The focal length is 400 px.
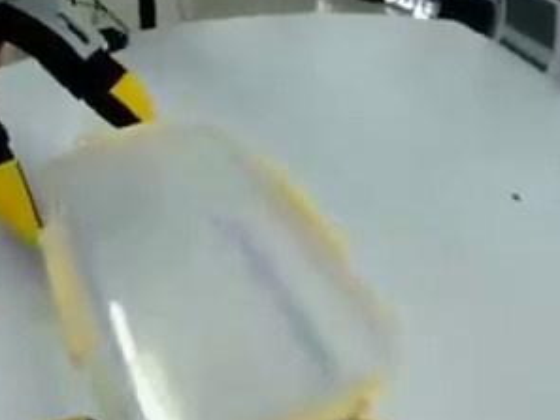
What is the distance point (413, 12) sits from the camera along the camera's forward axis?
4.034m

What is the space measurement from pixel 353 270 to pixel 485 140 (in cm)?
28.2

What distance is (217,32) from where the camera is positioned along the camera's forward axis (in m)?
0.542

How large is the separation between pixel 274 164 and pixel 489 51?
71.1 centimetres

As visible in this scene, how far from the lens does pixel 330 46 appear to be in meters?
0.548

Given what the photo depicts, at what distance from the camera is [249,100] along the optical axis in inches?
15.39

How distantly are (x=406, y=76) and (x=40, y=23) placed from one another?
1.499ft

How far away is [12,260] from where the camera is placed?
8.48 inches

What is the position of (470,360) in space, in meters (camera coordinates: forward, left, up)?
(0.212, -0.119, -0.086)

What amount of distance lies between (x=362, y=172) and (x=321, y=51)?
273 mm

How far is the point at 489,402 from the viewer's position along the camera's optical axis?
0.192m

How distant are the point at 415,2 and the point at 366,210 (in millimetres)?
4965

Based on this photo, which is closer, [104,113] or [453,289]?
[104,113]

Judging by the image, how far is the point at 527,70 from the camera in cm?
72.1

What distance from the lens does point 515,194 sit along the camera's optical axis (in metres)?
0.347

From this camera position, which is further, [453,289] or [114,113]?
[453,289]

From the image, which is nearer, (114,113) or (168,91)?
(114,113)

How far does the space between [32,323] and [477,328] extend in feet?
0.895

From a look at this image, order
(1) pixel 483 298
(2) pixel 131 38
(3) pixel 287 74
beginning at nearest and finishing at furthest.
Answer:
(1) pixel 483 298 → (3) pixel 287 74 → (2) pixel 131 38

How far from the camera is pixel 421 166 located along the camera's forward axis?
0.349 meters

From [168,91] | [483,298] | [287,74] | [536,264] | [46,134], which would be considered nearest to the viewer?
[483,298]

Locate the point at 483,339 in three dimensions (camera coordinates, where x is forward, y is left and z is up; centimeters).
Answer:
(22.3, -13.4, -7.8)

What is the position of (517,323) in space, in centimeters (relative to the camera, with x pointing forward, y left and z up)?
(23.6, -16.9, -7.2)
